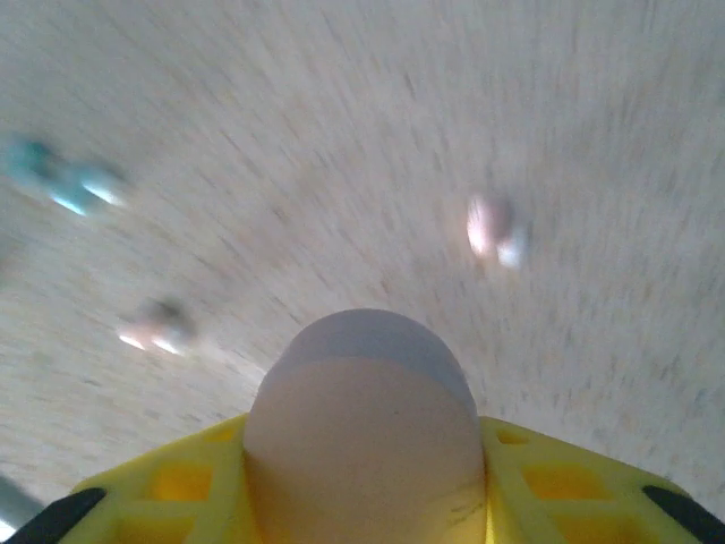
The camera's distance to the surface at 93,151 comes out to 20 cm.
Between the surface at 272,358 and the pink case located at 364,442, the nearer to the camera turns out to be the pink case located at 364,442.
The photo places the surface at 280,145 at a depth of 19 cm.
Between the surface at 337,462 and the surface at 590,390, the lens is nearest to the surface at 337,462.
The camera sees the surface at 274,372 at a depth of 8 cm.
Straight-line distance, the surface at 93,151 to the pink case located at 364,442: 20 cm.
